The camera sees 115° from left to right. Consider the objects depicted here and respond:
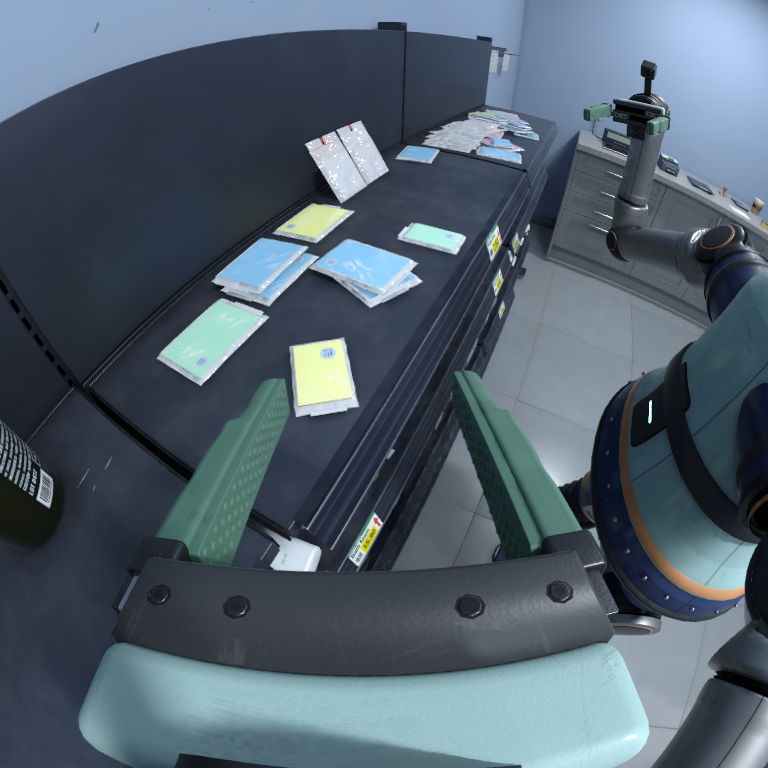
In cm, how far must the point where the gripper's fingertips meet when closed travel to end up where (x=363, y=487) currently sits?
19.7

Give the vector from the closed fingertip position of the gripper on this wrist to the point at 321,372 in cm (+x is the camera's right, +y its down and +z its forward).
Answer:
(-5.4, -1.5, 20.0)

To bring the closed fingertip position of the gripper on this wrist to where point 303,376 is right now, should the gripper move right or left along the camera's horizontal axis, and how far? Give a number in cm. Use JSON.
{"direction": "left", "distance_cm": 7.1}

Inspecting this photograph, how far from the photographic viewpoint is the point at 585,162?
1833 millimetres

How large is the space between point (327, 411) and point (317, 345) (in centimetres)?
8.1

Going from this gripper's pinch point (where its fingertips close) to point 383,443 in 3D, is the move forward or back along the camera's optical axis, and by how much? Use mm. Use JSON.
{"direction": "forward", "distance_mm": 195}

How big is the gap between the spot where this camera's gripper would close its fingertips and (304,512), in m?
0.165

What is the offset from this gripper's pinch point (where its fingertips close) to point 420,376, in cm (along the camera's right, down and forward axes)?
(4.6, -1.2, 24.4)

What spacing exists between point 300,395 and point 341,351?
0.066 meters

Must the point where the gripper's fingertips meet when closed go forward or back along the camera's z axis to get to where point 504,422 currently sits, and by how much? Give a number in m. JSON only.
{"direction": "back", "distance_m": 0.046}

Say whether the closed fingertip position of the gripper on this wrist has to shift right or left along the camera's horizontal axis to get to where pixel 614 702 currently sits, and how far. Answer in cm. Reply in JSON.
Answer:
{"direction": "right", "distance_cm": 3.7}

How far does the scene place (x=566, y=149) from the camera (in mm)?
2256

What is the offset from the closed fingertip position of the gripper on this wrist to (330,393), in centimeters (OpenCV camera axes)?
(-4.3, 0.5, 18.5)

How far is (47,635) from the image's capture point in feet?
0.592

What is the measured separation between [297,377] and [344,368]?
0.047 meters

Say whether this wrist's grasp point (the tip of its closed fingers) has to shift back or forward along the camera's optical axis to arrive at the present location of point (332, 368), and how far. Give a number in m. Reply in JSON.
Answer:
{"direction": "forward", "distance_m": 0.203}

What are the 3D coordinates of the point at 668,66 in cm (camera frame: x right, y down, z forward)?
(187.7, -209.5, 139.0)

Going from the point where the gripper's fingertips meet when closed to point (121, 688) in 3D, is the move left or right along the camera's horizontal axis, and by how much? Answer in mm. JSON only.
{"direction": "left", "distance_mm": 31}

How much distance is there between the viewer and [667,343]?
200.2 cm

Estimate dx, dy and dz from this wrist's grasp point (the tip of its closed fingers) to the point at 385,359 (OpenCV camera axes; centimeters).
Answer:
(0.8, -2.8, 22.1)
